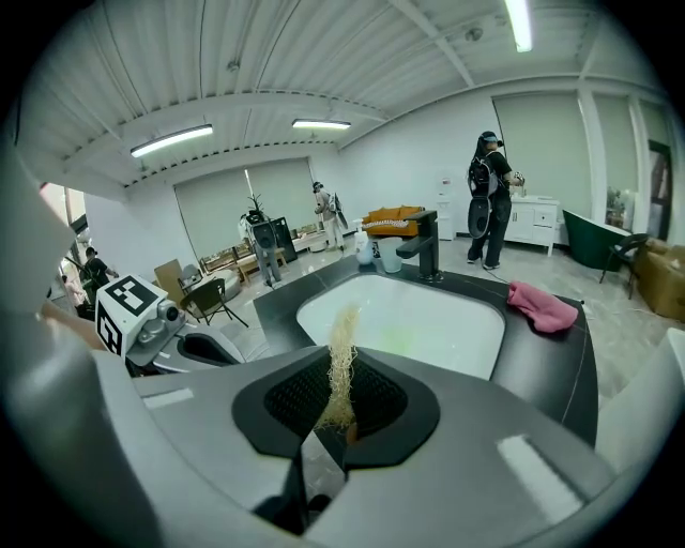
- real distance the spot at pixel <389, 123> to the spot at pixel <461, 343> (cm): 449
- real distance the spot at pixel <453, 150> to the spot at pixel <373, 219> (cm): 254
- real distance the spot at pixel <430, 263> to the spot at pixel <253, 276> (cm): 372
